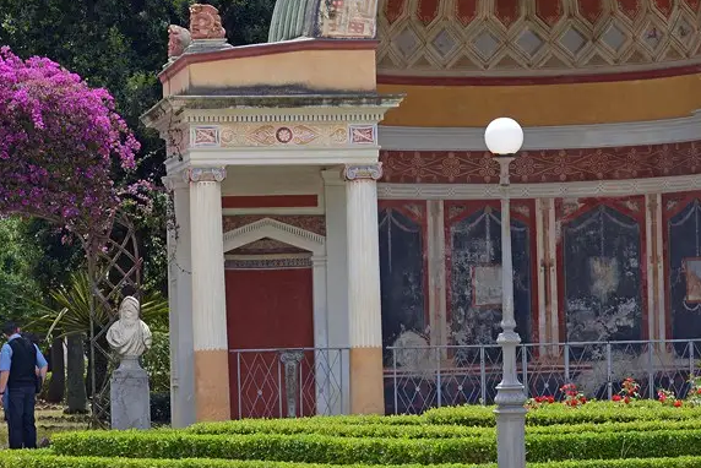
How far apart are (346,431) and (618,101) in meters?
11.7

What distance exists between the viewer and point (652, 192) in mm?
31234

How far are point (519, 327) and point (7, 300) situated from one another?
23.8m

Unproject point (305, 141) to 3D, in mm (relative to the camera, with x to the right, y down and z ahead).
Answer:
(-574, -1191, 26361)

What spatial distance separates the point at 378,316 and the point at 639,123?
6.89m

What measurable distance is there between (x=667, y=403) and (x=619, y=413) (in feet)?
5.45

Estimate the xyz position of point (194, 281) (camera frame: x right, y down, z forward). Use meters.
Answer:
(-2.00, 0.60, 26.42)

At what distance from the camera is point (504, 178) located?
19268 millimetres

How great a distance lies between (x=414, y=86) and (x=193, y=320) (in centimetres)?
646

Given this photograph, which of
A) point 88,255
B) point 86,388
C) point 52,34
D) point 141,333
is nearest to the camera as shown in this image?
point 141,333

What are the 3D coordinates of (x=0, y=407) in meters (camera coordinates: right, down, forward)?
(-7.66, 3.80, 45.60)

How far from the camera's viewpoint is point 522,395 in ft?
59.5

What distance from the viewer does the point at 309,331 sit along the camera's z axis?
94.8ft

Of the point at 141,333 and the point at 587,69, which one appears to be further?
the point at 587,69

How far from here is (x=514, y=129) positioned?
19123 millimetres

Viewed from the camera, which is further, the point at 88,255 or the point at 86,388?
the point at 86,388

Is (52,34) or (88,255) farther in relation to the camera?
(52,34)

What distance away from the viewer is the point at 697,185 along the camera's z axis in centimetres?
3071

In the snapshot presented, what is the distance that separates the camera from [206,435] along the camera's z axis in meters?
21.9

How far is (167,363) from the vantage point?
4530 centimetres

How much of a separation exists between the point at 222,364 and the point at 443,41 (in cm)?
761

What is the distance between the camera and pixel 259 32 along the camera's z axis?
35107 millimetres

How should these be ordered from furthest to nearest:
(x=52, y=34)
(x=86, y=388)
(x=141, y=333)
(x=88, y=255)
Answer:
1. (x=86, y=388)
2. (x=52, y=34)
3. (x=88, y=255)
4. (x=141, y=333)
